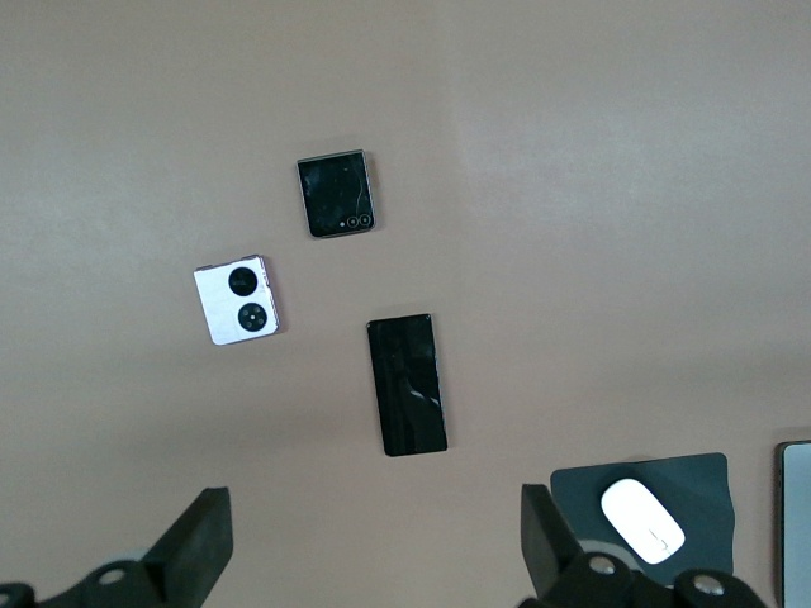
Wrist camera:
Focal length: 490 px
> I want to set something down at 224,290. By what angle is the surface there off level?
Roughly 1°.
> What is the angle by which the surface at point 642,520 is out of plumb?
Roughly 87°.
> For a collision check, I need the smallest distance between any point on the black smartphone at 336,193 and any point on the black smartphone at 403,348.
Roughly 9.7 centimeters.
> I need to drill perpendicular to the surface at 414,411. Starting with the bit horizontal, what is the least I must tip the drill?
Roughly 89°.
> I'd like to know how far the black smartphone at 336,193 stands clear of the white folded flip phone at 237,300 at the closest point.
Roughly 6.0 centimeters.
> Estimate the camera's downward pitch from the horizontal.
Roughly 83°.
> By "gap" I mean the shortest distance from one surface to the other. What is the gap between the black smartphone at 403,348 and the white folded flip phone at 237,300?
Roughly 9.9 centimeters.
